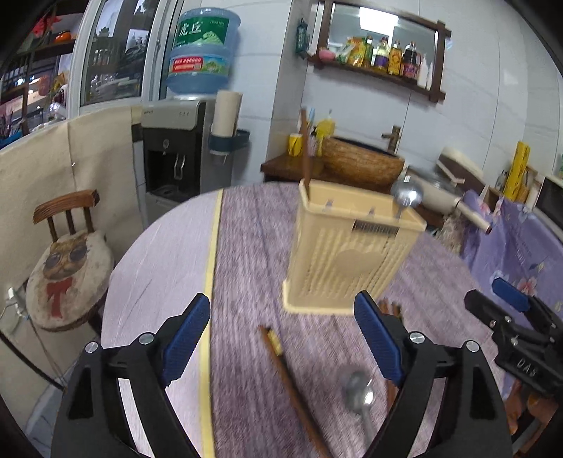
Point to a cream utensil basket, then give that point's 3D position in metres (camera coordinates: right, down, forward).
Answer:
(352, 254), at (0.073, 0.018, 0.217)

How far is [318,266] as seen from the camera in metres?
0.229

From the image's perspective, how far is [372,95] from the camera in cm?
91.0

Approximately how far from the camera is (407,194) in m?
0.242

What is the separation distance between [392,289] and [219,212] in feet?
1.252

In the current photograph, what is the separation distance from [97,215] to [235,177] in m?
0.654

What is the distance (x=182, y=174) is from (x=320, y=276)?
722 mm

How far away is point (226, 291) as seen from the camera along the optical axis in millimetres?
287

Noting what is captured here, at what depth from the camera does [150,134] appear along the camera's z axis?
2.218ft

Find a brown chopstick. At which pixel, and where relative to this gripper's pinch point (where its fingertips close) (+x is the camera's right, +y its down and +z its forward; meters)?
(305, 152), offset (0.026, -0.127, 0.092)

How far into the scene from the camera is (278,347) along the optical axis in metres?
0.226

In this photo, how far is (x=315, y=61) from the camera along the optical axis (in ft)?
2.834

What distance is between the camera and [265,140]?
0.854 meters

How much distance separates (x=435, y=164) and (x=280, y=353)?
4.191 feet

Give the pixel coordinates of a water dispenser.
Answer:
(176, 141)

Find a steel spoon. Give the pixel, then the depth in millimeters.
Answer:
(406, 196), 241 millimeters

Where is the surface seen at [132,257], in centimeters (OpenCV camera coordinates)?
(-25.2, 3.4, 29.9)

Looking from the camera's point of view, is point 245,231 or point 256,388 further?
point 245,231

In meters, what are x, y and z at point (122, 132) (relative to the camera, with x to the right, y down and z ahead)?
(-0.640, -0.416, 0.612)

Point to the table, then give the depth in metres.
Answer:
(246, 247), 0.376 metres

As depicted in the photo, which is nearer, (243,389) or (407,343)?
(407,343)

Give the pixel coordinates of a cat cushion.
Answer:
(67, 275)

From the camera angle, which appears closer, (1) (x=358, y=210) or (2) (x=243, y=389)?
(2) (x=243, y=389)
